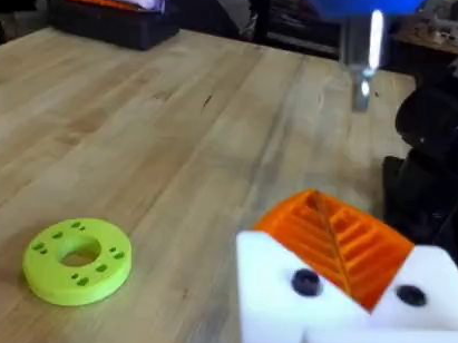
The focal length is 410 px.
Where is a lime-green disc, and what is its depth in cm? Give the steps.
Position in the image: (70, 285)
Edge pixels: (23, 261), (130, 261)
Apparent span = 130 − 23 = 107 px
Physical span ≈ 8.7 cm
Depth = focal length × physical span / apparent span = 410 × 8.7 / 107 = 33.3 cm
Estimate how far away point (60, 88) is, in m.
0.643
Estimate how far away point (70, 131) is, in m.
0.541
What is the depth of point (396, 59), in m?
1.747
